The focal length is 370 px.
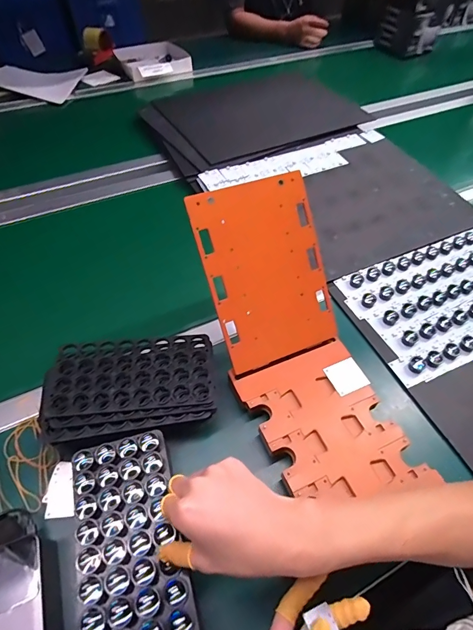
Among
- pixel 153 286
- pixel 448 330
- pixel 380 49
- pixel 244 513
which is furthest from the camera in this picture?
pixel 380 49

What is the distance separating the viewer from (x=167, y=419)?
1.476ft

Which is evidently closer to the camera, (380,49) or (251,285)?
(251,285)

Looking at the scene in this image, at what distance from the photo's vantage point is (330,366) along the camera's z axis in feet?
1.689

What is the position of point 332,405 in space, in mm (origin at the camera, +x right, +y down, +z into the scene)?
(125, 117, 485)

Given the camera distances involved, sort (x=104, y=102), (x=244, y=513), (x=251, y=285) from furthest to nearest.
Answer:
(x=104, y=102) > (x=251, y=285) > (x=244, y=513)

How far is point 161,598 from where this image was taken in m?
0.339

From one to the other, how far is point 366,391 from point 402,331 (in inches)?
5.83

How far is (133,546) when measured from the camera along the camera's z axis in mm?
359

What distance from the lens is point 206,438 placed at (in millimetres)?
514

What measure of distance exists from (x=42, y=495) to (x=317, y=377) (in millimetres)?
369

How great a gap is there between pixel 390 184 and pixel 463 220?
0.540 ft

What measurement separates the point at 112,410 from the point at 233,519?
0.680 ft

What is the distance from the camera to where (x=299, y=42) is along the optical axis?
132.1 cm

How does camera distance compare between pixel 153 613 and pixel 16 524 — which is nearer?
pixel 153 613

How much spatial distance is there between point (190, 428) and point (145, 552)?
17.0 centimetres

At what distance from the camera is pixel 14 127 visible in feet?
3.291

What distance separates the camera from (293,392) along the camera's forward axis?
0.496m

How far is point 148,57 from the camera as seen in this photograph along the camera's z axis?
1.225 m

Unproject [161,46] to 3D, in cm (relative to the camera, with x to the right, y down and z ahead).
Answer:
(-24.5, -87.6, 122.0)

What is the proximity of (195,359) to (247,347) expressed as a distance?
7.1cm

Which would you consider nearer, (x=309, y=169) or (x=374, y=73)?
(x=309, y=169)

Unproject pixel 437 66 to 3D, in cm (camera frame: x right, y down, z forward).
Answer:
(68.4, -84.4, 127.1)
